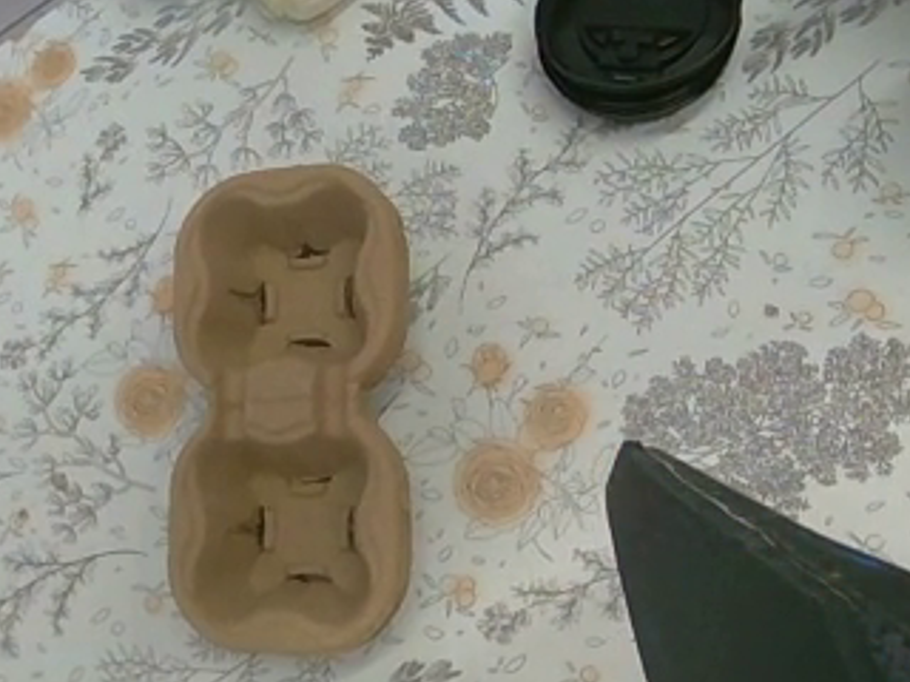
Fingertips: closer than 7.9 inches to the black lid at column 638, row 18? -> no
